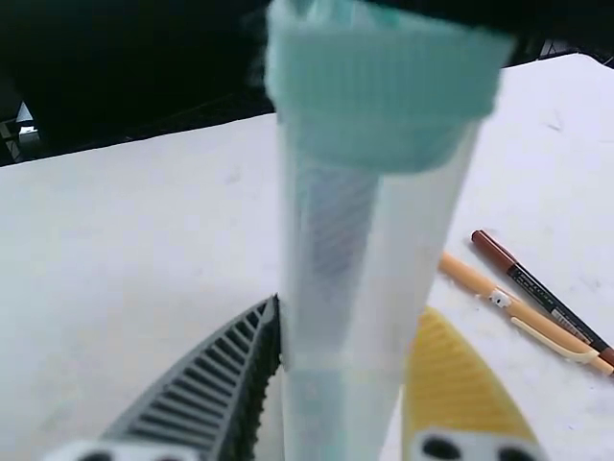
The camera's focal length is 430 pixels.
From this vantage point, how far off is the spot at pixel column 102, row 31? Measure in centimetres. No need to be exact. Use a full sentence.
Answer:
In this image, the depth of the spot at pixel column 102, row 31 is roughly 60 cm.
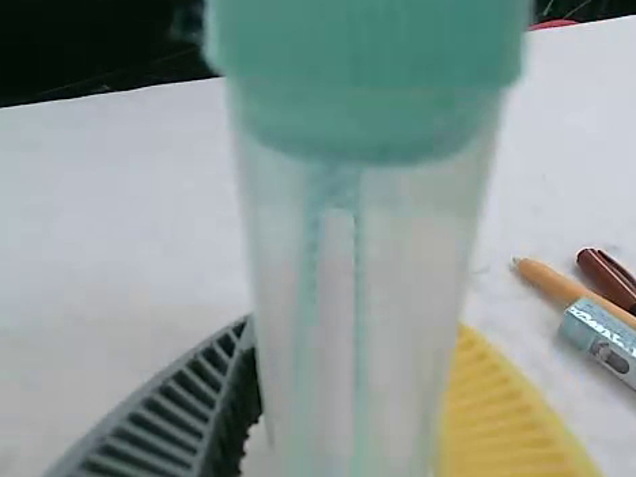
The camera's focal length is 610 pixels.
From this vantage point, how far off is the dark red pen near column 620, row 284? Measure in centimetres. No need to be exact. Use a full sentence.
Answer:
In this image, the depth of the dark red pen near column 620, row 284 is roughly 32 cm.
